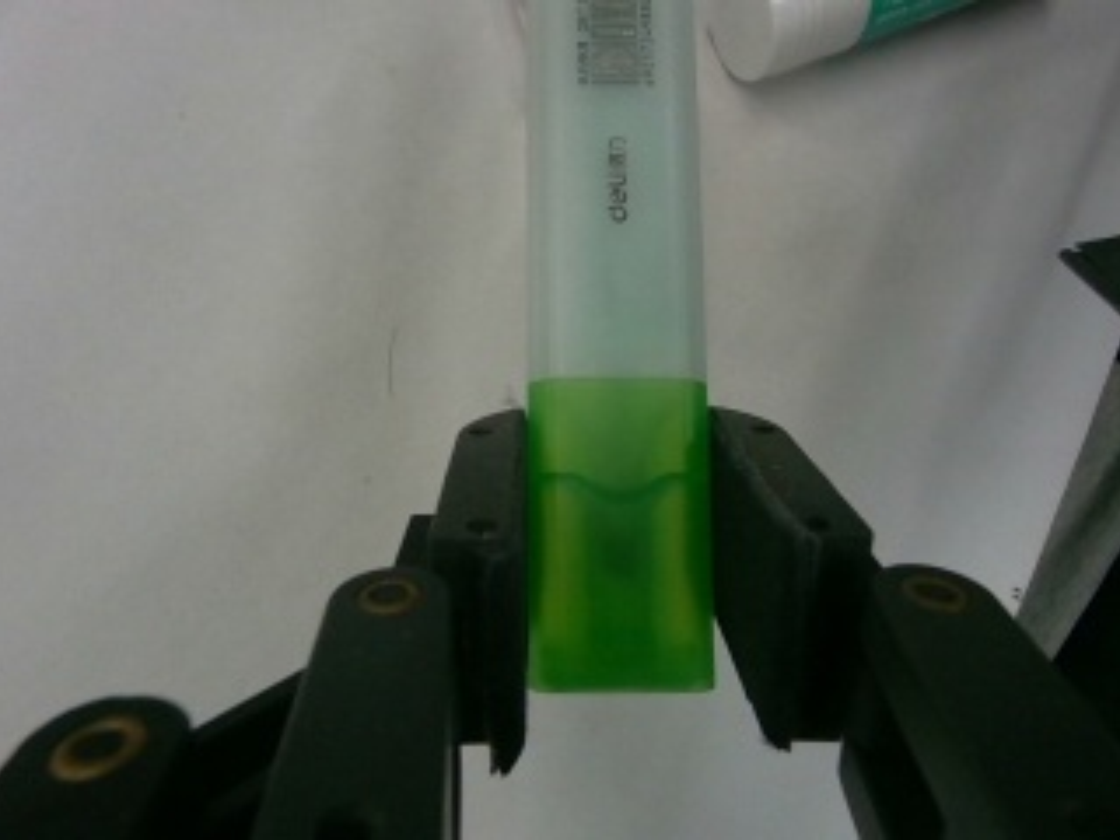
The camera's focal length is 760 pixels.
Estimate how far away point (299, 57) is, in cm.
17.2
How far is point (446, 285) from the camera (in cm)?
16.9
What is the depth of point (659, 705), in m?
0.16
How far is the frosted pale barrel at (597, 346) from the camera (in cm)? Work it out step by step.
Real size ≈ 2.1 cm
Opposite edges: (529, 347), (704, 345)
Size in pixels = √((704 − 529)² + (347 − 345)²) = 175 px
Depth = focal length × real size ÷ size in pixels = 760 × 2.1 ÷ 175 = 9.1 cm
